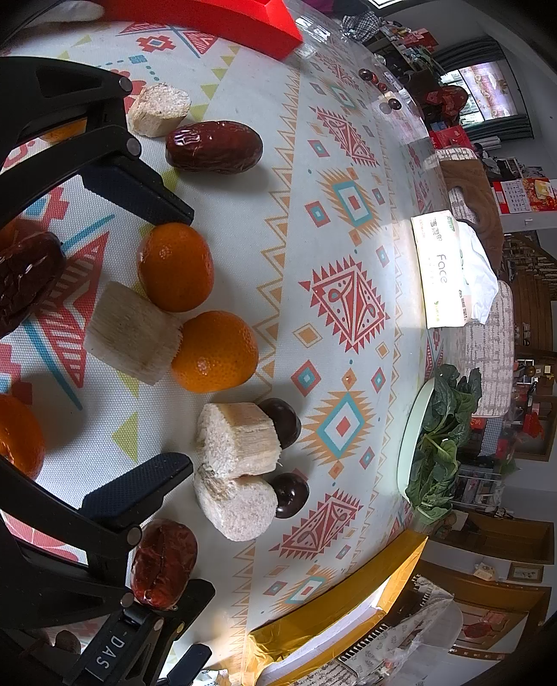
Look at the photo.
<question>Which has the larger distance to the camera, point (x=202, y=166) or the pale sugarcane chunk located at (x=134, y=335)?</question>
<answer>Point (x=202, y=166).</answer>
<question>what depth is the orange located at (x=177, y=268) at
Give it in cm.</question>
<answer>8.3 cm.</answer>
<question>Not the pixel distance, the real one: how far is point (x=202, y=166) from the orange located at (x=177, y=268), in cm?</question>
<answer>6.2 cm.</answer>
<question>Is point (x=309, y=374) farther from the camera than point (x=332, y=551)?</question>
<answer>No.</answer>
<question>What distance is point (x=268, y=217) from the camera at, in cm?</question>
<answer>14.4 cm.</answer>
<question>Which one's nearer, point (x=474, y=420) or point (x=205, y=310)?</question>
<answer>Point (x=205, y=310).</answer>
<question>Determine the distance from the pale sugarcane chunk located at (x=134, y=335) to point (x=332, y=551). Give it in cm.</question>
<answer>25.5 cm.</answer>
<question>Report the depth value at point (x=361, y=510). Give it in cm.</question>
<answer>21.2 cm.</answer>
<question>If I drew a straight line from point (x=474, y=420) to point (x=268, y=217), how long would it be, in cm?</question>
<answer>217.4 cm.</answer>
